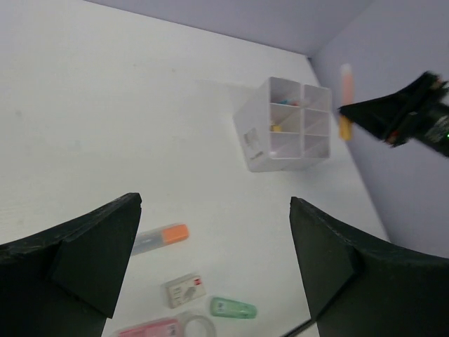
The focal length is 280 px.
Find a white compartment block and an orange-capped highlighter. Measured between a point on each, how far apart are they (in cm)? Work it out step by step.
White compartment block: pixel (287, 104), depth ≈ 58.6 cm
Orange-capped highlighter: pixel (163, 236), depth ≈ 41.9 cm
Difference across the image ≈ 33.2 cm
Depth difference = 58.6 − 41.9 = 16.7 cm
Distance = √(difference across the image² + depth difference²) = √(33.2² + 16.7²) = 37.2 cm
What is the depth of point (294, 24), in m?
0.772
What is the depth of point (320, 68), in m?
0.935
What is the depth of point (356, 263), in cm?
7.4
